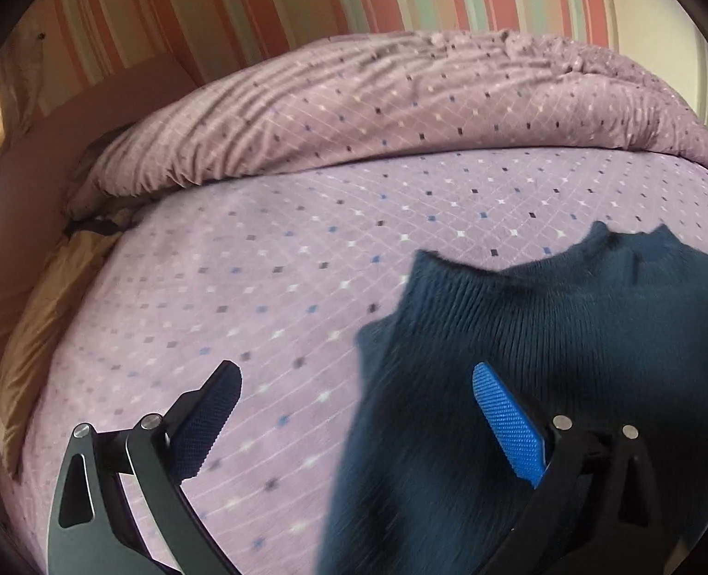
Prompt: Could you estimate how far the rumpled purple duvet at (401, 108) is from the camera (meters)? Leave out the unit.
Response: 0.329

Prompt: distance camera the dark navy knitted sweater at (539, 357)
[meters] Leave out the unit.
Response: 0.123

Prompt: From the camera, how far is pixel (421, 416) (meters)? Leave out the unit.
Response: 0.121

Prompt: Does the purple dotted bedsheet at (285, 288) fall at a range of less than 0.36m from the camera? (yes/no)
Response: Yes.

